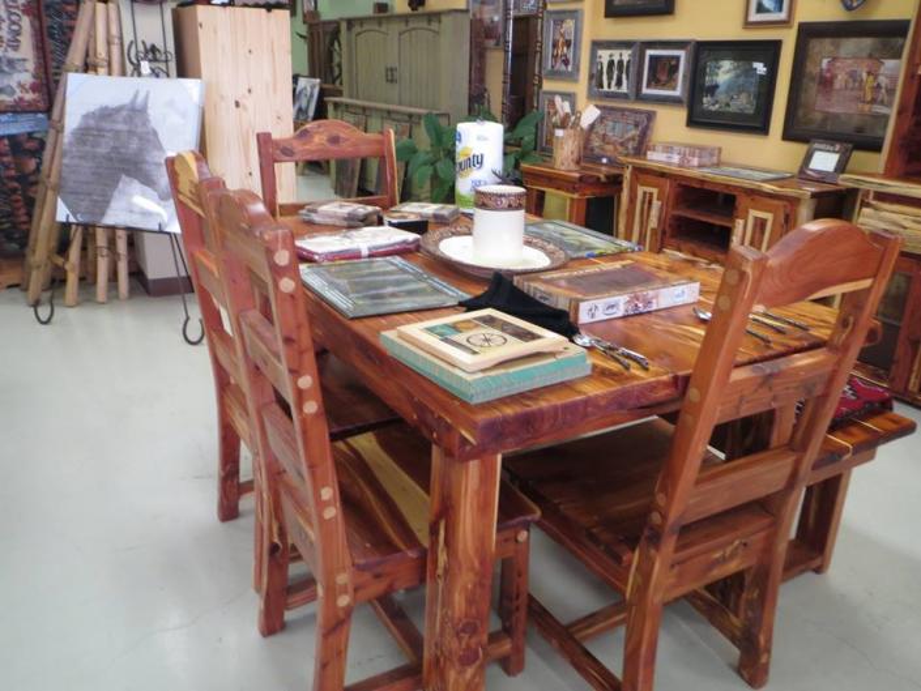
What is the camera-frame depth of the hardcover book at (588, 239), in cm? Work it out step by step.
Edges: (527, 222), (626, 252)
True span across the view: about 27.8 cm
Span in pixels = sqrt((626 - 527)^2 + (252 - 222)^2) = 103 px
Focal length: about 770 px
Distance from the camera = focal length * true span / span in pixels = 770 * 27.8 / 103 = 207.8 cm
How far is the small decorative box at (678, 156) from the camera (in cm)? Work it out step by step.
Edges: (646, 152), (720, 158)
True span across the view: about 36.7 cm
Span in pixels = sqrt((720 - 646)^2 + (158 - 152)^2) = 74 px
Distance from the camera = focal length * true span / span in pixels = 770 * 36.7 / 74 = 381.9 cm
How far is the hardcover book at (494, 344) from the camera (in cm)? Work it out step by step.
Edges: (396, 329), (571, 344)
True span across the view: about 27.4 cm
Span in pixels = sqrt((571 - 396)^2 + (344 - 329)^2) = 176 px
Distance from the camera = focal length * true span / span in pixels = 770 * 27.4 / 176 = 119.9 cm
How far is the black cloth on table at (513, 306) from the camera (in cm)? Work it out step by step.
Edges: (464, 300), (578, 332)
True span across the view: about 21.9 cm
Span in pixels = sqrt((578 - 464)^2 + (332 - 300)^2) = 118 px
Distance from the camera = focal length * true span / span in pixels = 770 * 21.9 / 118 = 142.9 cm
